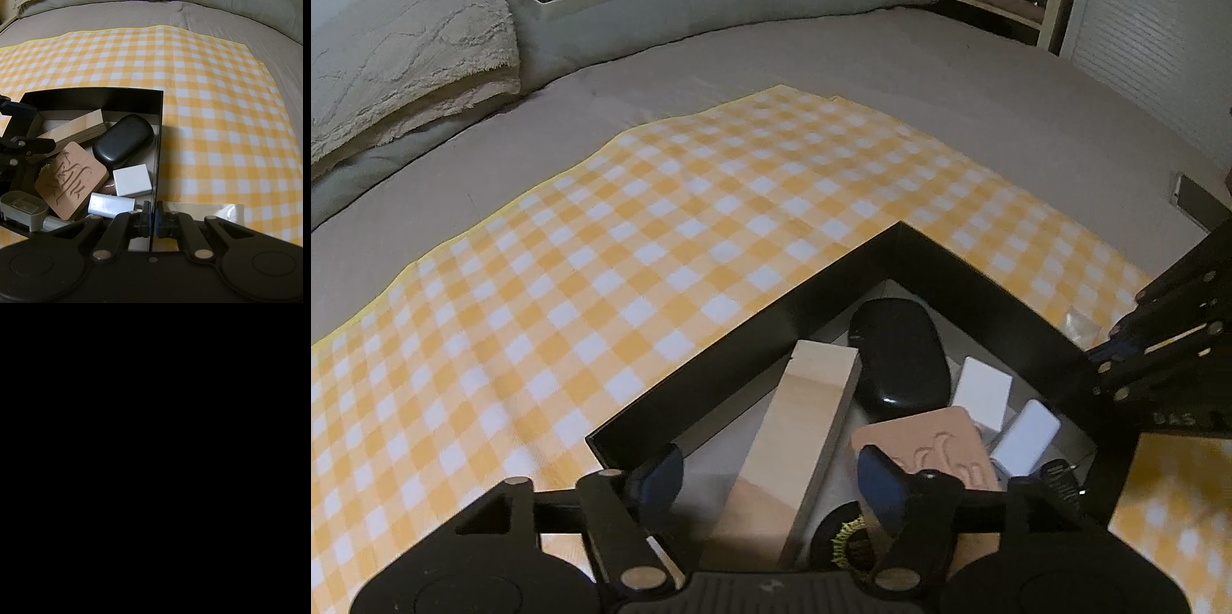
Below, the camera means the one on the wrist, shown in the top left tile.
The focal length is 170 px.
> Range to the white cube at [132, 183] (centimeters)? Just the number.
18.6
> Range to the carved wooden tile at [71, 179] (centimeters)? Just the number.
17.2
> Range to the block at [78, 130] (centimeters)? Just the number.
20.1
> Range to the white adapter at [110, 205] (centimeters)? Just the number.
16.1
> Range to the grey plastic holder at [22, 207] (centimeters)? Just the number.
14.3
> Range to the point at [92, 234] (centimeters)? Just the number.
7.0
